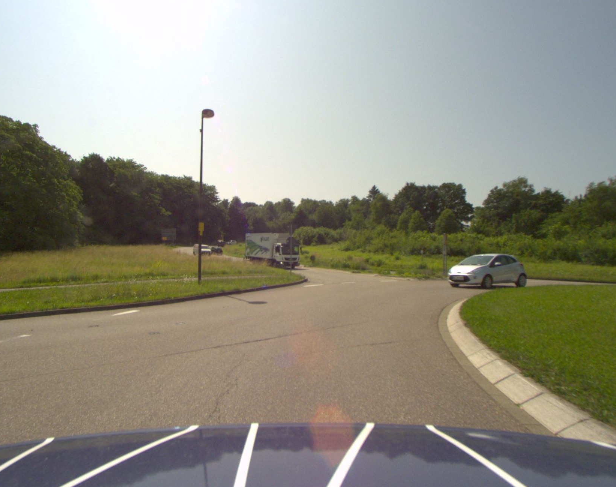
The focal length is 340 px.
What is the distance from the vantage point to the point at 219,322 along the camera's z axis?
7976 millimetres

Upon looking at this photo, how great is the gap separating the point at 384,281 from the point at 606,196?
3681 inches

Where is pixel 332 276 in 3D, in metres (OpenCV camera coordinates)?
(1.54, 2.46, 25.81)

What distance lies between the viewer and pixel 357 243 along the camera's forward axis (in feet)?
197

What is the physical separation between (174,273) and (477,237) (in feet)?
149

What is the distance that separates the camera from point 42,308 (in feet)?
29.3

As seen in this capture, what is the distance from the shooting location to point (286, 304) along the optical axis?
10.9 meters

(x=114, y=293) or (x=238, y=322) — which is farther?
(x=114, y=293)

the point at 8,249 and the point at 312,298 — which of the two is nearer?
the point at 312,298

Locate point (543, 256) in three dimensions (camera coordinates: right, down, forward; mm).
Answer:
(25006, 1547, 41731)

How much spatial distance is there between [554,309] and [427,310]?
107 inches

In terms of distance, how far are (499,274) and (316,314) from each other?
33.8 feet

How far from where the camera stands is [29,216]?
40596mm

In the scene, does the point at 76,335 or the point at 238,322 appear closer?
the point at 76,335

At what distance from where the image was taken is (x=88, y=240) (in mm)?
64672

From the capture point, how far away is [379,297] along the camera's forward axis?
42.0 ft

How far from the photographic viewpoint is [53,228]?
47456 mm

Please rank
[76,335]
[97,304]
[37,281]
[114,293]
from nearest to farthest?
[76,335], [97,304], [114,293], [37,281]

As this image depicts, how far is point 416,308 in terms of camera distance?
10.3 metres

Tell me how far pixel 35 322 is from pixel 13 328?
2.45ft

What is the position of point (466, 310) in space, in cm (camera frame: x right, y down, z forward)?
(372, 163, 894)

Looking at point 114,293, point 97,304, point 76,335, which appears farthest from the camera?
point 114,293

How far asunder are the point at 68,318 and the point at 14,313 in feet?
4.15
